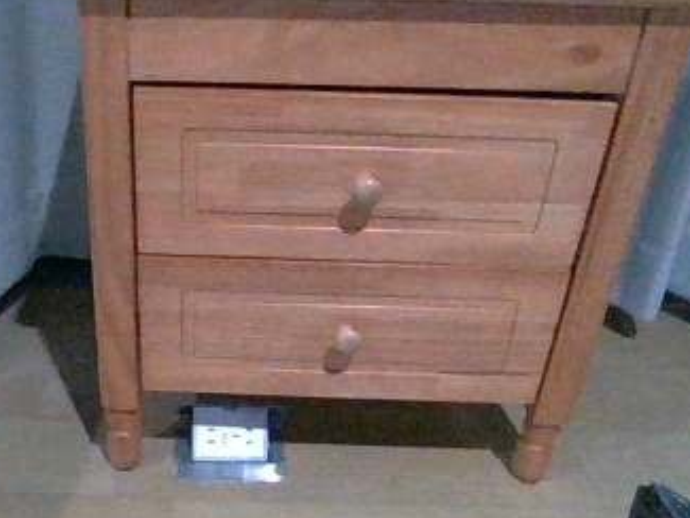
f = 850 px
Query: What is the distance between the camera and point (325,52) in m? No need to be exact.
Result: 0.64 meters
Query: Between point (37,451) and point (345,285), which is further from where the shot was taken?
Result: point (37,451)
Query: How far is point (294,202) located from point (345,285) in m? No need to be exact.
Result: 0.09 meters
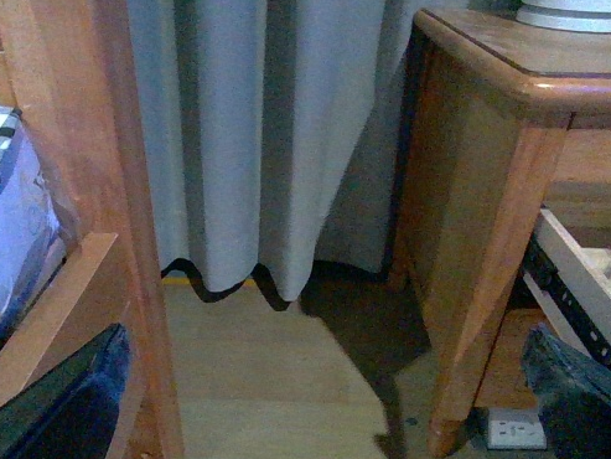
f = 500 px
Query: What is the distance between the camera and the wall socket at (518,429) in m? No need to be exact.
Result: 0.66 meters
Query: Between point (467,340) and the wooden bed frame post at (70,185), which is further from where the shot was taken?
Result: point (467,340)
Query: How far is point (430,295) located from the wall socket at (518,429) in m? No need to be exact.
Result: 0.21 meters
